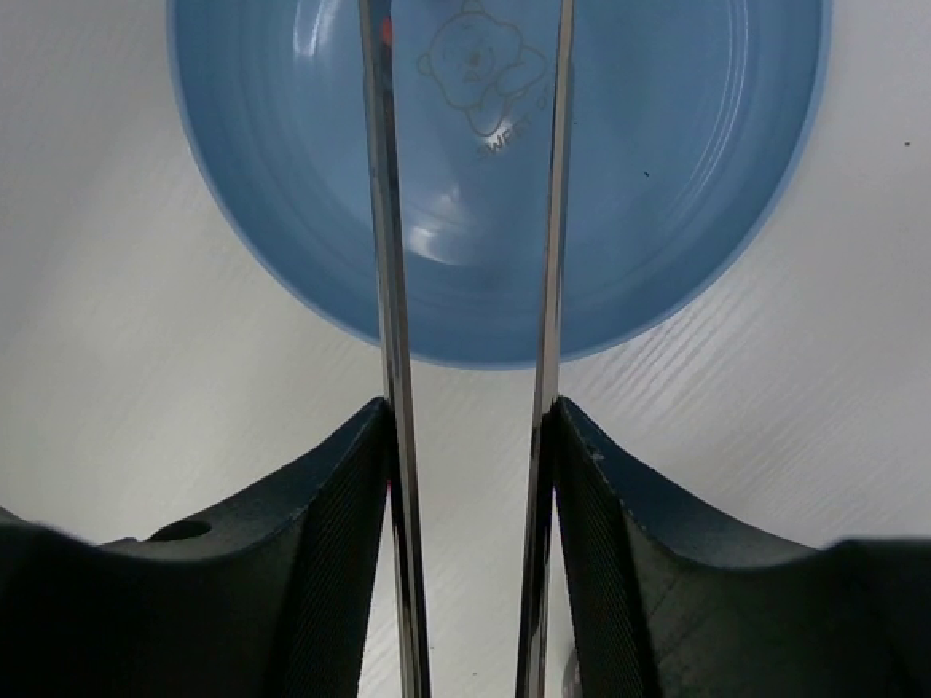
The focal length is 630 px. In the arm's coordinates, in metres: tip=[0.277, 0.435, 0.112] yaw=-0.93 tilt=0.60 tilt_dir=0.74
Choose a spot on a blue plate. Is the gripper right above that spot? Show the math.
Blue plate: at (702, 27)
Where the gripper would land: (486, 315)
Error right in the picture: about 0.068 m
Error up in the picture: about 0.098 m
Picture right, in the arm's axes = (cos(yaw), sin(yaw)) = (cos(-0.93), sin(-0.93)) = (0.598, -0.802)
Picture up, in the arm's axes = (-sin(yaw), cos(yaw)) = (0.802, 0.598)
Move = error right * picture right + error up * picture up = 0.068 * (0.598, -0.802) + 0.098 * (0.802, 0.598) = (0.119, 0.004) m
New position = tip + move = (0.277, 0.435) + (0.119, 0.004) = (0.396, 0.439) m
Length of the move = sqrt(0.119^2 + 0.004^2) = 0.119 m
Lined up (within 0.02 m)? 0.119 >= 0.02, so no
